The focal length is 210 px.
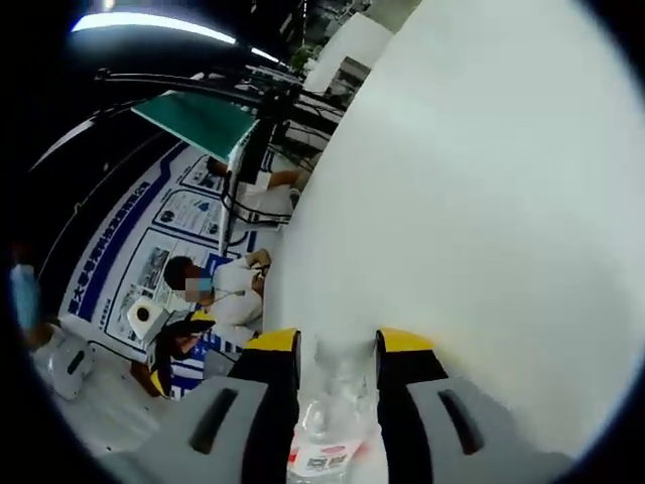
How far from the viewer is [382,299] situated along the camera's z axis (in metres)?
0.138

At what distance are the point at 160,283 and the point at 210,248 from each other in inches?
24.42

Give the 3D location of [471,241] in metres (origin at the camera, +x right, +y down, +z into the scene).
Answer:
(0.067, 0.003, 0.089)

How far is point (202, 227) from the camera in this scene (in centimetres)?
190.6

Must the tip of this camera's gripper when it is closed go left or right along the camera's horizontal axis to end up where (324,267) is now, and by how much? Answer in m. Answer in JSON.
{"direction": "left", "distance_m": 0.023}

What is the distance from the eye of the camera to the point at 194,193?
2.171 m

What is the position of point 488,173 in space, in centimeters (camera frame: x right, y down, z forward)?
(7.9, -3.1, 8.5)

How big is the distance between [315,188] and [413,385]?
1.091 feet

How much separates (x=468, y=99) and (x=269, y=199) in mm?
1367

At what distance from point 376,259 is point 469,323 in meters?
0.088

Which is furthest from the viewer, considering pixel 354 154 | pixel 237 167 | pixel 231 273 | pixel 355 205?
pixel 231 273

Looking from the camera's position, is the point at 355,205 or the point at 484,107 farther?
the point at 355,205

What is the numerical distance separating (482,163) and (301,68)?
9.490ft

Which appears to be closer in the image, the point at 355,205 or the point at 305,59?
the point at 355,205

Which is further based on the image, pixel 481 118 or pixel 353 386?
pixel 353 386

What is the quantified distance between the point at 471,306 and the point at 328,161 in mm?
306

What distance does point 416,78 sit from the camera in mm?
156

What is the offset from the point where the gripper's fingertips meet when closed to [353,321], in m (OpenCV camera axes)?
(0.004, 0.015, 0.034)

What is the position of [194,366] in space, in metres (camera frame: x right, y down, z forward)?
(-1.038, 0.977, 1.086)

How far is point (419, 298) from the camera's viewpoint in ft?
0.360

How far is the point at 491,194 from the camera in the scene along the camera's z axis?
0.269ft

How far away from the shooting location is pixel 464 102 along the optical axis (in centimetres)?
10.2

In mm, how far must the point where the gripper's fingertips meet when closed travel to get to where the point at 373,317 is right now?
22

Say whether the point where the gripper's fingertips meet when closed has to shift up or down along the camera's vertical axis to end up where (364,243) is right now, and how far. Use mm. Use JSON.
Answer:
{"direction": "up", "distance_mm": 48}

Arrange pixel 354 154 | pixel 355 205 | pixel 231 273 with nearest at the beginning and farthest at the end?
pixel 355 205
pixel 354 154
pixel 231 273

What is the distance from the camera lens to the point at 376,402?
0.107 m

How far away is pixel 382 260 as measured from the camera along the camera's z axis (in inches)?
5.92
